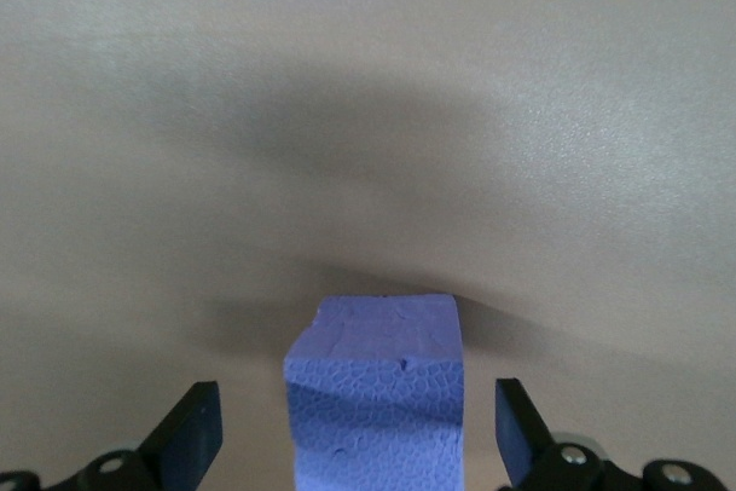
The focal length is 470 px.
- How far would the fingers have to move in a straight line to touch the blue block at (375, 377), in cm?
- It measures 2.6 centimetres.
